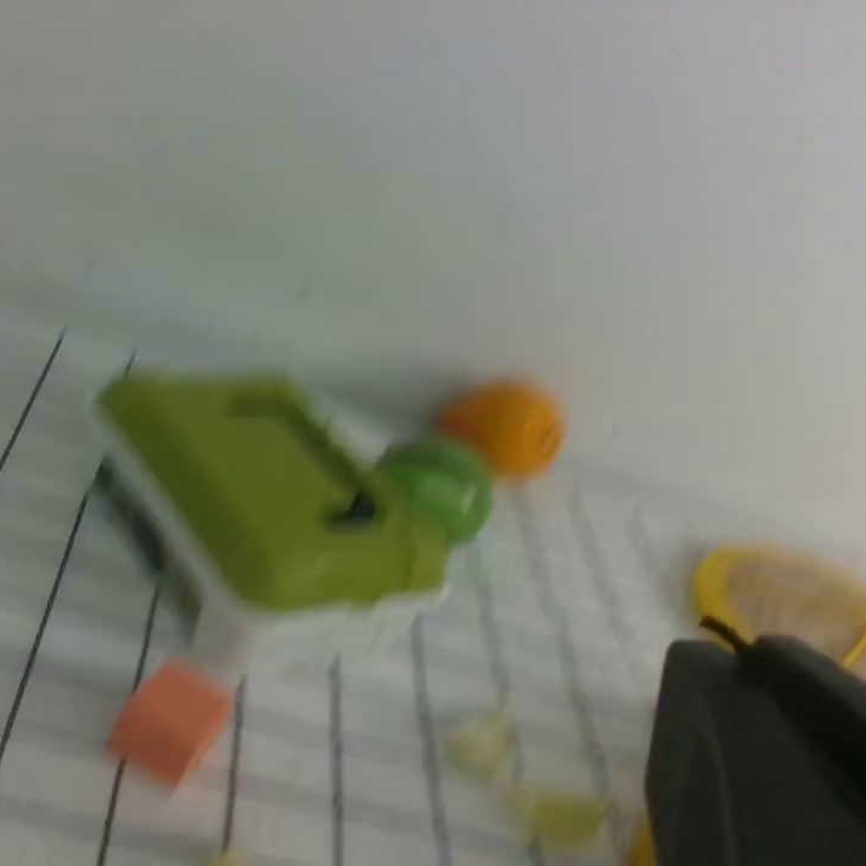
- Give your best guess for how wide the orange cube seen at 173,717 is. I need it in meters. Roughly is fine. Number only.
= 0.03
